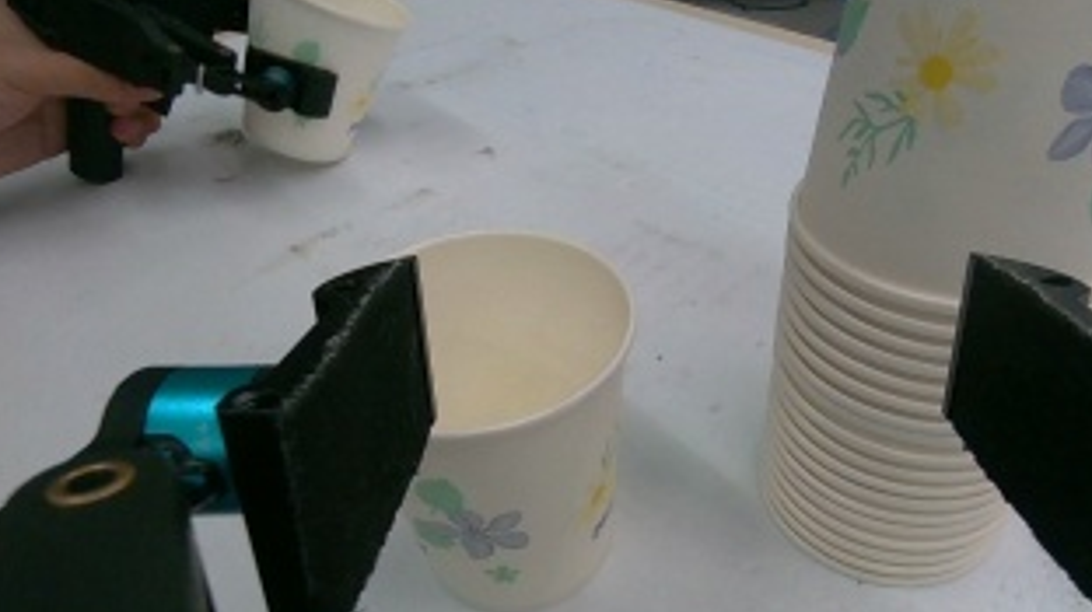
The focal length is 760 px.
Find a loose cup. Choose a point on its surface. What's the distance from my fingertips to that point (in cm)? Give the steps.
Where the fingertips would meet: pixel (689, 389), depth ≈ 11.2 cm
Loose cup: pixel (519, 435), depth ≈ 14.9 cm
Ahead = object depth − fingertip depth = 14.9 − 11.2 = 3.7 cm
Right of the fingertips ≈ -3.0 cm
Down from the fingertips ≈ 1.1 cm
Distance = √(ahead² + right² + down²) = √(3.7² + (-3.0)² + 1.1²) = 4.9 cm
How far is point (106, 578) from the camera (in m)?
0.06
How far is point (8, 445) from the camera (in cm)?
25.4
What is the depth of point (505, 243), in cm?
19.6
